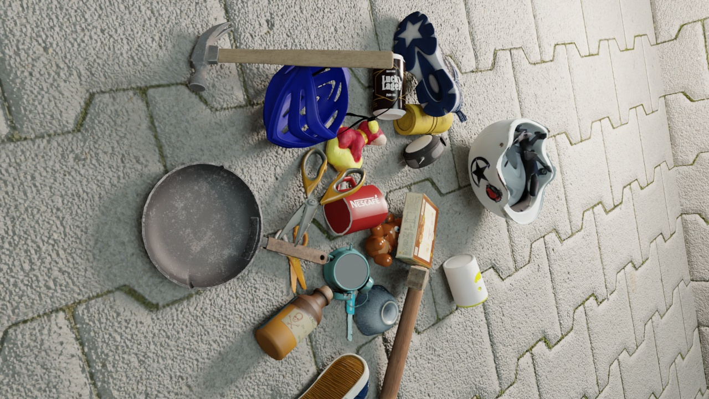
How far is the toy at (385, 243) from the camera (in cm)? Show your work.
Edge pixels: (391, 212), (377, 264)
Real size ≈ 11.4 cm
Size in the image = sqrt((391 - 377)^2 + (264 - 212)^2) = 54 px
Focal length ≈ 510 px
Depth = focal length * real size / size in the image = 510 * 11.4 / 54 = 107.7 cm
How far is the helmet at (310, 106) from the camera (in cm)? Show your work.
Edge pixels: (263, 106), (348, 106)
Real size ≈ 14.9 cm
Size in the image = 348 - 263 = 85 px
Depth = focal length * real size / size in the image = 510 * 14.9 / 85 = 89.4 cm
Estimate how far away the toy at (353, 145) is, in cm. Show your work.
Edge pixels: (331, 165), (377, 121)
Real size ≈ 12.8 cm
Size in the image = sqrt((377 - 331)^2 + (165 - 121)^2) = 64 px
Depth = focal length * real size / size in the image = 510 * 12.8 / 64 = 102.0 cm
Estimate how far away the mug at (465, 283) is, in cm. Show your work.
Edge pixels: (456, 255), (474, 306)
Real size ≈ 13.1 cm
Size in the image = sqrt((474 - 456)^2 + (306 - 255)^2) = 54 px
Depth = focal length * real size / size in the image = 510 * 13.1 / 54 = 123.7 cm
